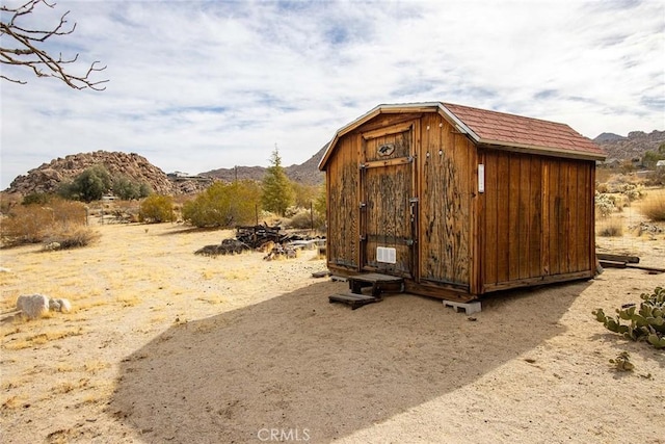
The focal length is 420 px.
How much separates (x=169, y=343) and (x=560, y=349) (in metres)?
5.10

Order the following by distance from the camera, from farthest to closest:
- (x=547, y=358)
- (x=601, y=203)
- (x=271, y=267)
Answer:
1. (x=601, y=203)
2. (x=271, y=267)
3. (x=547, y=358)

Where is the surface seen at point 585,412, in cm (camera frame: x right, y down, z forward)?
(212, 160, 352)

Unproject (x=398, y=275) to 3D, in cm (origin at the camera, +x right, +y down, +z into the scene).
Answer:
(116, 93, 736)

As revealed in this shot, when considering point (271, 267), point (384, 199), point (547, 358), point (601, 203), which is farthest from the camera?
point (601, 203)

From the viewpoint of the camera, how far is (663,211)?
15.6 m

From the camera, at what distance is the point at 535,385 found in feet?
13.3

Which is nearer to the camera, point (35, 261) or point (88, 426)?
point (88, 426)

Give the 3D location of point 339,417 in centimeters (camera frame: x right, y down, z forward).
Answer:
(6, 170, 366)

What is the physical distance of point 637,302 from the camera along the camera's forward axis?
6.08 metres

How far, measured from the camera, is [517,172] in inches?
258

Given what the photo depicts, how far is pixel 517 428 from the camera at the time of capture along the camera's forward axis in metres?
3.33

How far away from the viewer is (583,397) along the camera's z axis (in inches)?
148

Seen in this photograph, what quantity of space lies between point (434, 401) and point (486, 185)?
345 cm

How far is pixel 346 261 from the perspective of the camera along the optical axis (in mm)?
8680

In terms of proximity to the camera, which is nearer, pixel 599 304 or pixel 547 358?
pixel 547 358

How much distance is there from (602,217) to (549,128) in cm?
1200

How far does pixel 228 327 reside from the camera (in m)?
6.65

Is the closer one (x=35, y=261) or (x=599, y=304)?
(x=599, y=304)

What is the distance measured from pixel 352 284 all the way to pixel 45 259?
12.2 metres

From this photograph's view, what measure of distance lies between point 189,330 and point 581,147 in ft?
24.2

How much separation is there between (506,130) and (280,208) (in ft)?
74.2

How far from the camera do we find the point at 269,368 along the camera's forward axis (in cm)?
486
